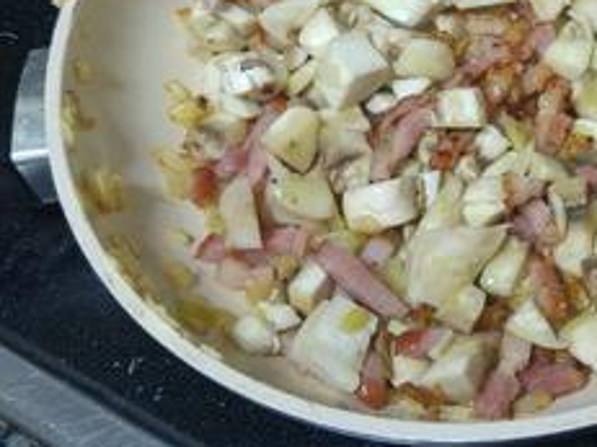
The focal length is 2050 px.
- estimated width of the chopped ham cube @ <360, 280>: 9 mm
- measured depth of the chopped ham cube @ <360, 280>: 550 mm
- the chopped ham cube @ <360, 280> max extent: 29 mm
